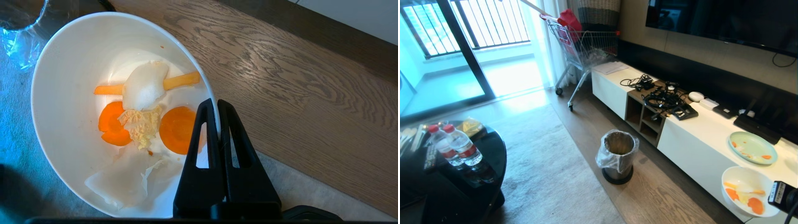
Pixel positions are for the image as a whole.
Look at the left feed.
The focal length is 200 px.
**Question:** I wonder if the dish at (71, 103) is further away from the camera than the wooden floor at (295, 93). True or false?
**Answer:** False

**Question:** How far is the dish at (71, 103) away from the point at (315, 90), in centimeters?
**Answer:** The distance is about 75.9 cm.

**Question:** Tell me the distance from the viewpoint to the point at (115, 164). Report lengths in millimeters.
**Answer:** That's 152 mm.

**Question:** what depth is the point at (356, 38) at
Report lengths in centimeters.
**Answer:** Around 66.8 cm.

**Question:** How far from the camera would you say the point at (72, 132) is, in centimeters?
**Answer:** It's about 14.6 cm away.

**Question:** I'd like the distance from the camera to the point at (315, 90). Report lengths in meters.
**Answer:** It's roughly 0.709 m from the lens.

